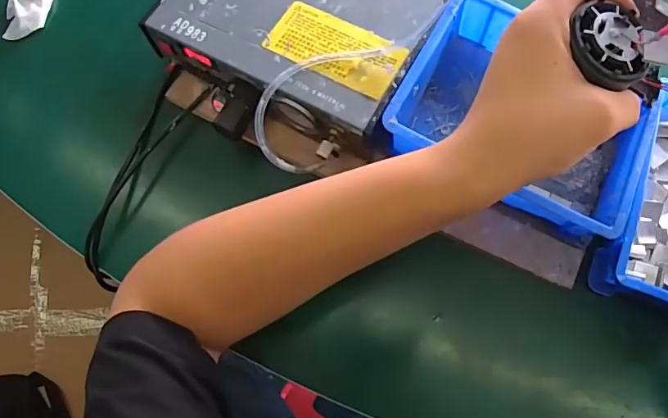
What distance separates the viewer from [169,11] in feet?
1.275

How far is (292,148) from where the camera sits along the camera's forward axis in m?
0.416

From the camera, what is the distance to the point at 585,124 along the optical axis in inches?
9.30

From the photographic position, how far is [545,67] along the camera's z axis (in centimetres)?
24.2

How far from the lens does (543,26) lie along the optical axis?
24.3cm

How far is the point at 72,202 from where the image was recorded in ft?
1.636

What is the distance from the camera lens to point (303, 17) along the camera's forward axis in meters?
0.379

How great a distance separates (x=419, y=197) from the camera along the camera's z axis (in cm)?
27.7

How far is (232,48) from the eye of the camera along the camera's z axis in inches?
14.78
